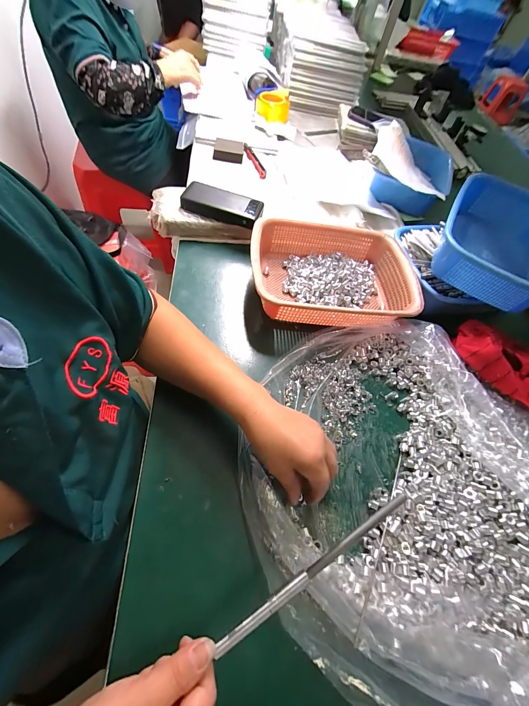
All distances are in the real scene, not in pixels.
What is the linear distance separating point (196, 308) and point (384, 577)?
0.446m

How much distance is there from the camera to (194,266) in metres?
0.521

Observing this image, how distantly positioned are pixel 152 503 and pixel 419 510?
0.332 m

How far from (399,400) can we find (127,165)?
1.070 m

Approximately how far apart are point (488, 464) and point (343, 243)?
44.4cm

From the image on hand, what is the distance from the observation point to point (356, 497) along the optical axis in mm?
361

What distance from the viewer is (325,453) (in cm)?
29.9

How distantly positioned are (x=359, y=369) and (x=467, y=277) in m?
0.234

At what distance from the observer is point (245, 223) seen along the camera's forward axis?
532mm

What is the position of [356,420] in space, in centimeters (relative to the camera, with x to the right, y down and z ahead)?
(14.1, 10.3, 41.7)

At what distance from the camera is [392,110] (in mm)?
1077

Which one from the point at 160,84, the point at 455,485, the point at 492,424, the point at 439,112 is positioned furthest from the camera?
the point at 439,112

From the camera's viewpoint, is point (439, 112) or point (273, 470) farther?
point (439, 112)

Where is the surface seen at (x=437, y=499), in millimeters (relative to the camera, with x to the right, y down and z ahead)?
(226, 191, 357)

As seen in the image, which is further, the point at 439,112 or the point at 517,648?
the point at 439,112

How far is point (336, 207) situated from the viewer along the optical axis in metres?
0.621

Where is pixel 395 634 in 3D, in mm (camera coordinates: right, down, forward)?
(136, 292, 284)

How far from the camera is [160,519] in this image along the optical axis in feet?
1.043

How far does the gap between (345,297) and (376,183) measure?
0.402 meters

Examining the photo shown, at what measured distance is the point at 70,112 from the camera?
2.702ft

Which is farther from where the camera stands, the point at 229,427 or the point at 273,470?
the point at 229,427

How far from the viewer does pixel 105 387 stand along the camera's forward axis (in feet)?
0.708

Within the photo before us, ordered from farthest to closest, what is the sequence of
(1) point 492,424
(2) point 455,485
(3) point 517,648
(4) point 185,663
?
(1) point 492,424, (2) point 455,485, (3) point 517,648, (4) point 185,663
